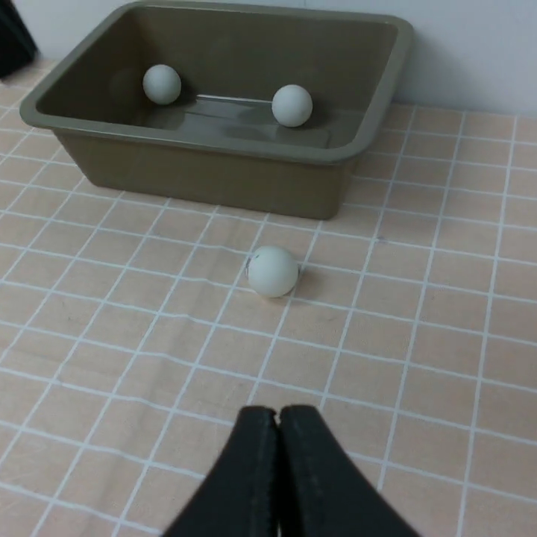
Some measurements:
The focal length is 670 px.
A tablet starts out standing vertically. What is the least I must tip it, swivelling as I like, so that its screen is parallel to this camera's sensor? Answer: 45 deg
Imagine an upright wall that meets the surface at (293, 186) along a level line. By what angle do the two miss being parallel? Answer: 16 deg
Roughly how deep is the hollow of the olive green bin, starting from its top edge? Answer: 8.9 cm
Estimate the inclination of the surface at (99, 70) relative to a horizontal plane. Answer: 77 deg
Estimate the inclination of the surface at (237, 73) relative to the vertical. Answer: 5 deg
